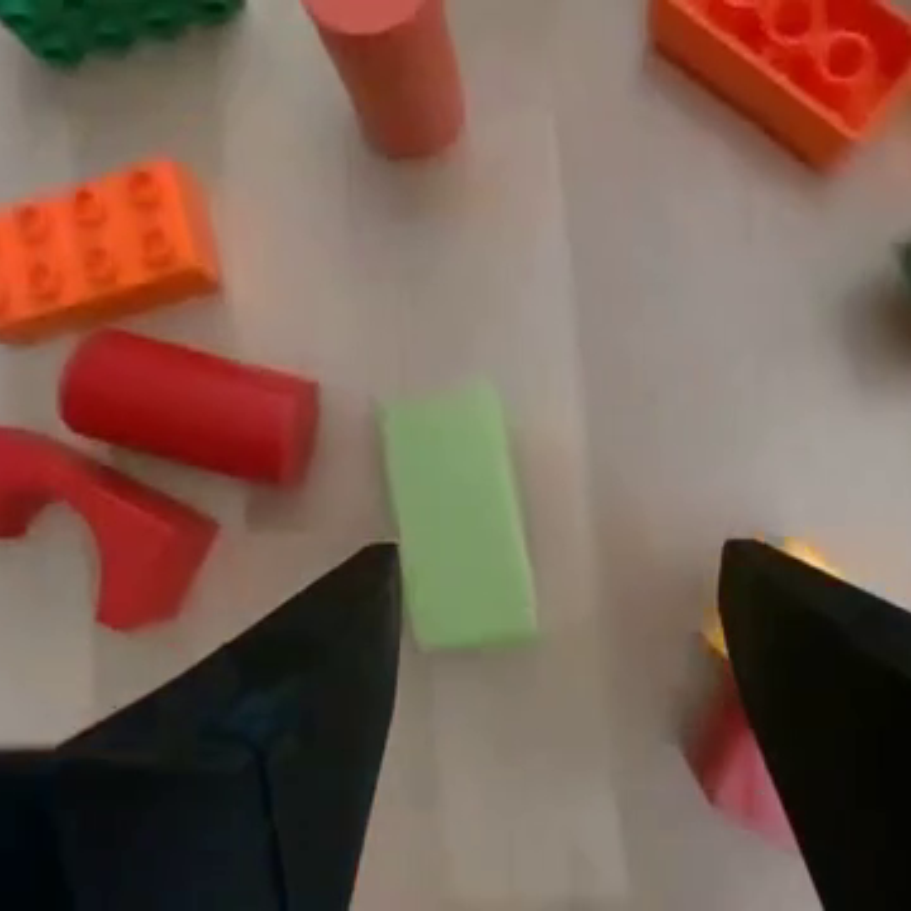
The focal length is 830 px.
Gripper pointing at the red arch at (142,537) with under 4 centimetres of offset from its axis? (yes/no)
No.

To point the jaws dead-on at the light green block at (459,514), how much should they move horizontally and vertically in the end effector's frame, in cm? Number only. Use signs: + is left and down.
[1.6, 2.5]

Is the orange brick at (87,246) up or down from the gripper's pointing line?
up

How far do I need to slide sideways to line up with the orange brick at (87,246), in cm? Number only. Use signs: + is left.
11.3

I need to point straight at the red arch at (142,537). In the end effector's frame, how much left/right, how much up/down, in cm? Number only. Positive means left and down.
[9.2, 3.2]

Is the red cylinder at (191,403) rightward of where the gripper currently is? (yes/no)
No.

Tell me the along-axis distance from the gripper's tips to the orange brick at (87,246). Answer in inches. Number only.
4.9

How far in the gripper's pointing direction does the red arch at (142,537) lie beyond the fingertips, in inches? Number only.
3.2

